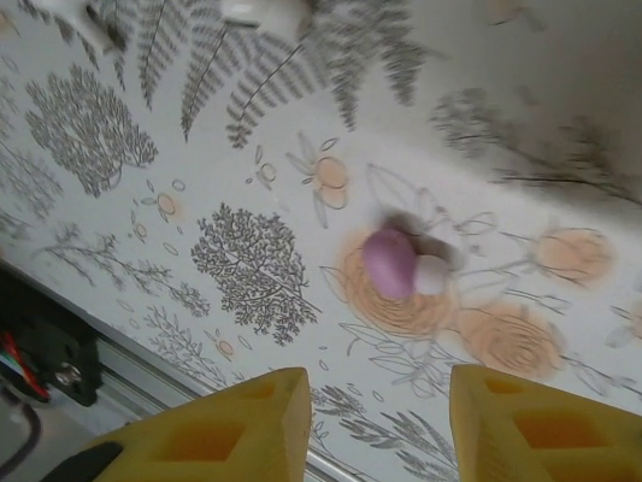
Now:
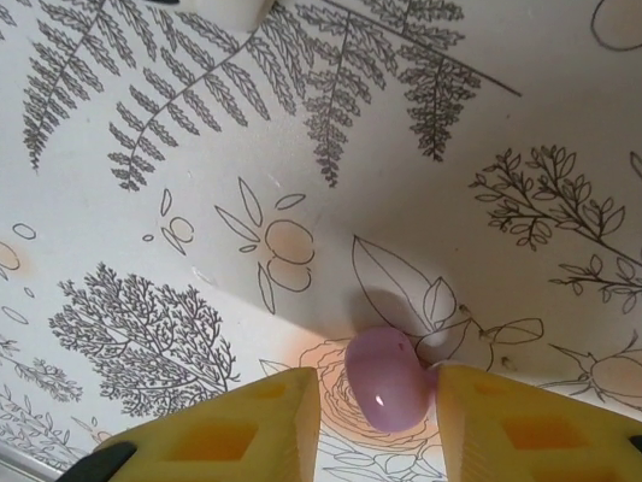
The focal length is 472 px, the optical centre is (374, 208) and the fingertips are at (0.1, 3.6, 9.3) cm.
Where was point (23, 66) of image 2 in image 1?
[182, 78]
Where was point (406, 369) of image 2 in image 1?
[411, 264]
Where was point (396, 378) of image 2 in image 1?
[406, 273]
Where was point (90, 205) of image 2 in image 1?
[216, 162]
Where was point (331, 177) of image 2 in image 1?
[351, 124]
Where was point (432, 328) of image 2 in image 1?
[423, 227]
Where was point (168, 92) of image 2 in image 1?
[257, 82]
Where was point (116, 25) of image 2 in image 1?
[230, 47]
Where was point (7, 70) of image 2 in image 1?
[174, 81]
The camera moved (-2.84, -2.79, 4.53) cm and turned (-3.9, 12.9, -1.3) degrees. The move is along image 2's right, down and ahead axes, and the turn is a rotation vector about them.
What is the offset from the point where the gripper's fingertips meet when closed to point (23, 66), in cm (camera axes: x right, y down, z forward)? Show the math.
In image 1: (182, 78)
Lens distortion: small
Without the rotation = (182, 78) rotated by (3.9, -12.9, 1.3) degrees = (40, 16)
Parallax in y = 16 - 66 = -50 px
Pixels from centre = 16 - 208 = -192 px
Depth = (focal length * move down - pixels from centre * move ahead) / parallax = (472 * (-2.79) - (-192) * 4.53) / (-50) = (-1316.88 - (-869.76)) / (-50) = -447.12 / (-50) = 8.9 cm
Right of the camera = (x - centre x) * depth / focal length = (23 - 374) * 8.9 / 472 = -6.6 cm
Down from the camera = (y - centre y) * depth / focal length = (66 - 208) * 8.9 / 472 = -2.7 cm
From the fingertips = (right, down, depth) - fingertips = (-6.6, -2.7, 8.9) - (0.1, 3.6, 9.3) = (-6.7, -6.3, -0.4) cm
If I closed now, would that point be between the fingertips? no
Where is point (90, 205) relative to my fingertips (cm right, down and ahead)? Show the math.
In image 1: (216, 162)
Lens distortion: small
Without the rotation = (216, 162) rotated by (3.9, -12.9, 1.3) degrees = (85, 117)
Parallax in y = 117 - 205 = -88 px
Pixels from centre = 117 - 208 = -91 px
Depth = (focal length * move down - pixels from centre * move ahead) / parallax = (472 * (-2.79) - (-91) * 4.53) / (-88) = (-1316.88 - (-412.23)) / (-88) = -904.65 / (-88) = 10.3 cm
Right of the camera = (x - centre x) * depth / focal length = (90 - 374) * 10.3 / 472 = -6.2 cm
Down from the camera = (y - centre y) * depth / focal length = (205 - 208) * 10.3 / 472 = -0.1 cm
From the fingertips = (right, down, depth) - fingertips = (-6.2, -0.1, 10.3) - (0.1, 3.6, 9.3) = (-6.3, -3.7, 1.0) cm
If I closed now, would that point be between the fingertips? no
